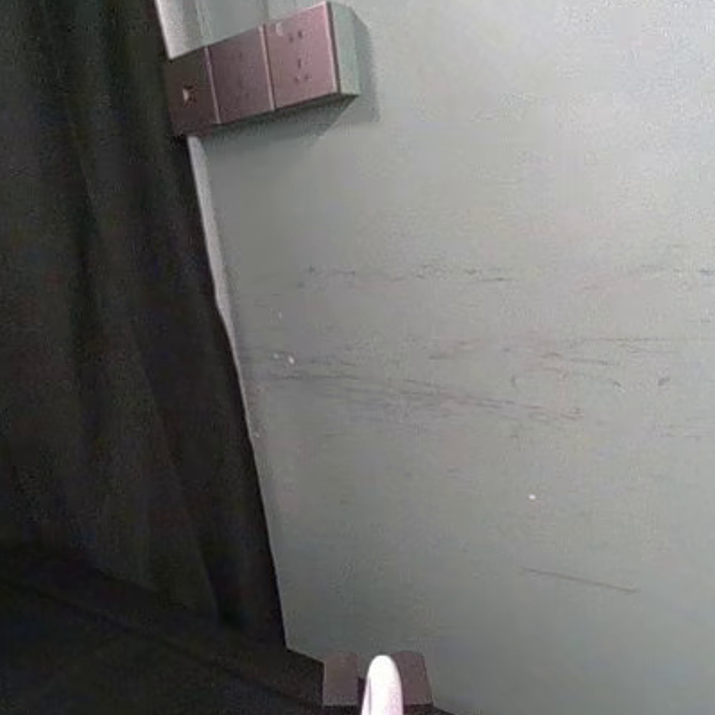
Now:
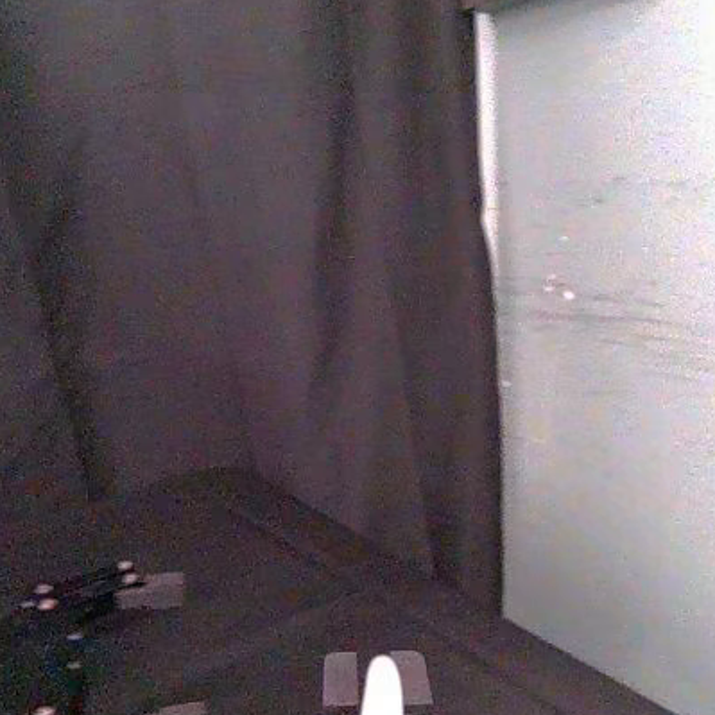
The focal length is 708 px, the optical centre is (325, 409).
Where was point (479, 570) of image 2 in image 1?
[257, 598]
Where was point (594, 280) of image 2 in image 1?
[306, 348]
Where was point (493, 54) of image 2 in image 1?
[206, 172]
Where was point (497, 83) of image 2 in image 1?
[213, 191]
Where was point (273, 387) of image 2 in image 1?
[48, 465]
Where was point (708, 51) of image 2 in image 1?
[355, 176]
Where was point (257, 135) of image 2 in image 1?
[4, 247]
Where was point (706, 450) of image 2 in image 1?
[404, 473]
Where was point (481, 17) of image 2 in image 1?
[192, 141]
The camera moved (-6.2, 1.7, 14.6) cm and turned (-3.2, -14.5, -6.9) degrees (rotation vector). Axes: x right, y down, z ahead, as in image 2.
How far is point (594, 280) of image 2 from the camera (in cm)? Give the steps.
In image 1: (306, 348)
Lens distortion: small
With the camera's turn undone = (306, 348) rotated by (3.2, 14.5, 6.9) degrees = (498, 315)
Disparity in x = 498 - 594 = -96 px
Pixels from centre = 498 - 325 = 173 px
Depth = (focal length × move right - pixels from centre × move ahead) / disparity = (708 × (-6.2) - 173 × 14.6) / (-96) = (-4389.6 - 2525.8) / (-96) = -6915.4 / (-96) = 72.0 cm
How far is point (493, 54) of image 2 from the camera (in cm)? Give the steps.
In image 1: (206, 172)
Lens distortion: small
With the camera's turn undone = (206, 172) rotated by (3.2, 14.5, 6.9) degrees = (418, 126)
Disparity in x = 418 - 493 = -75 px
Pixels from centre = 418 - 325 = 93 px
Depth = (focal length × move right - pixels from centre × move ahead) / disparity = (708 × (-6.2) - 93 × 14.6) / (-75) = (-4389.6 - 1357.8) / (-75) = -5747.4 / (-75) = 76.6 cm
